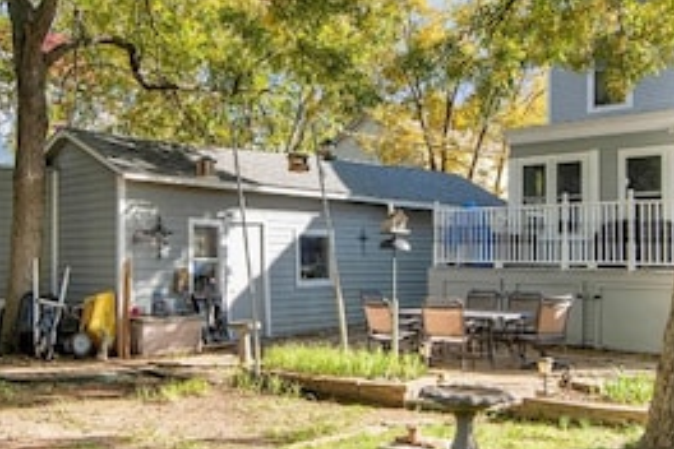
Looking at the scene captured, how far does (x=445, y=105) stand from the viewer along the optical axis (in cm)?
2754

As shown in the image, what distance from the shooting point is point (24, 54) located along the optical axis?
12956 mm

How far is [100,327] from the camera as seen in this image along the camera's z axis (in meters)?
12.8

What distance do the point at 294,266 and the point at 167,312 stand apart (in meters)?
3.31

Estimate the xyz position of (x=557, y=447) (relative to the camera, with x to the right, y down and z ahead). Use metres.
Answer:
(1.75, 1.78, 6.70)

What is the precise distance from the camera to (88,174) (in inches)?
552

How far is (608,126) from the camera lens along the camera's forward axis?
51.2ft

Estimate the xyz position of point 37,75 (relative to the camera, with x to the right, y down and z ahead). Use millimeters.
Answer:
(-4723, -2339, 13033)

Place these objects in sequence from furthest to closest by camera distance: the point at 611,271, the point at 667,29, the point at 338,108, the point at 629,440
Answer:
1. the point at 338,108
2. the point at 611,271
3. the point at 667,29
4. the point at 629,440

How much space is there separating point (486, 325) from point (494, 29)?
13.6ft

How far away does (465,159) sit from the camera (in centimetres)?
2968

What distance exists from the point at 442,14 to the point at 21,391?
766 inches

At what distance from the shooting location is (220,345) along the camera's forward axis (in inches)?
556

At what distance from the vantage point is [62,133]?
14181 millimetres

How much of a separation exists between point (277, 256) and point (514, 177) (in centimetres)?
522

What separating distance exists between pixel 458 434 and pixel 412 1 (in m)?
20.5

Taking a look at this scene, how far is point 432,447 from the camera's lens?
21.1ft

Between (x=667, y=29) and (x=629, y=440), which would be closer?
(x=629, y=440)

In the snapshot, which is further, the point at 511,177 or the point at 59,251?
the point at 511,177

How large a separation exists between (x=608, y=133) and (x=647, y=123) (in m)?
0.78

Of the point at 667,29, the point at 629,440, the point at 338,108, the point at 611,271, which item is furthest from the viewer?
the point at 338,108

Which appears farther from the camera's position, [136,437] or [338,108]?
[338,108]

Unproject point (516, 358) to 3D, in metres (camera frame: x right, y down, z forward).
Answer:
(2.60, 1.96, 12.27)
